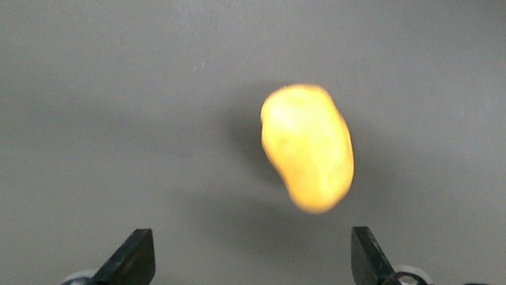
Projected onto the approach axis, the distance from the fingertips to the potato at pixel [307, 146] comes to 60 millimeters.
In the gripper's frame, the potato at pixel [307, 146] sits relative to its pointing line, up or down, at 41 millimeters up.
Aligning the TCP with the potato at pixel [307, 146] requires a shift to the right.
